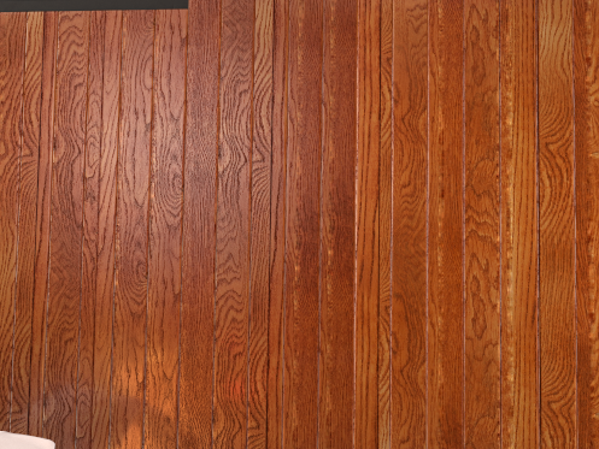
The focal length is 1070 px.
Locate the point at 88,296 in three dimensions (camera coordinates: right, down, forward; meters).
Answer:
(-0.74, 0.25, 3.69)

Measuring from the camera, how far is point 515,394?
3.59 meters

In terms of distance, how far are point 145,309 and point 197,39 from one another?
0.97m

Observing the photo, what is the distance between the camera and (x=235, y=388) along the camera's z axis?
3.64m

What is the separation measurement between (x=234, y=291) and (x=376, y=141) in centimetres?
71

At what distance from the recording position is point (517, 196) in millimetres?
3637

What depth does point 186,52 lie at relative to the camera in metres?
3.74

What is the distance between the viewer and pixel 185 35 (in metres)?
3.74

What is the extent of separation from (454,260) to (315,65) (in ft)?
2.68

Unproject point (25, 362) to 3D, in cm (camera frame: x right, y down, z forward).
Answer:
(-96, 49, 368)

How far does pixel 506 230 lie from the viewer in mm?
3631

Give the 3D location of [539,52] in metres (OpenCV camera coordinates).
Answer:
(0.80, -0.58, 3.67)

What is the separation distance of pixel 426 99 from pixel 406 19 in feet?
0.93

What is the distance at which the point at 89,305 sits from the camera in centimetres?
369

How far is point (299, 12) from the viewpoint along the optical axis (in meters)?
3.73

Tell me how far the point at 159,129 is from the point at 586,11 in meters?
1.50

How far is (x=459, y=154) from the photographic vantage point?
3659 millimetres

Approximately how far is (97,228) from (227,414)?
2.58 ft
